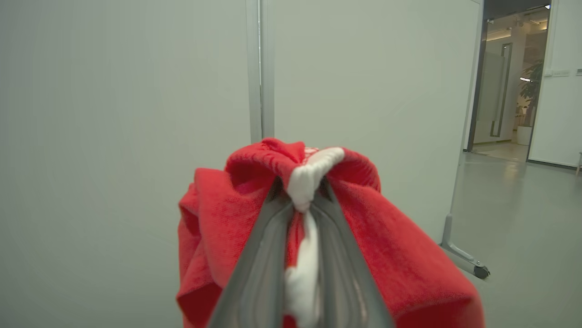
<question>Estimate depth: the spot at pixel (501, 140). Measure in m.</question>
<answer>3.854</answer>
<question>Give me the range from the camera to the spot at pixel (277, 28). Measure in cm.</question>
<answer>58.5</answer>
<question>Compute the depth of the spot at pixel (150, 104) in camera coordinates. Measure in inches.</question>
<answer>19.5</answer>
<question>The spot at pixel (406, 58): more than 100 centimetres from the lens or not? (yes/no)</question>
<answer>no</answer>
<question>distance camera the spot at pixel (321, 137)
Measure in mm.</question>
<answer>703</answer>
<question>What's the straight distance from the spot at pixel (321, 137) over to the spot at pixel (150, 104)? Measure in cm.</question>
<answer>46.8</answer>
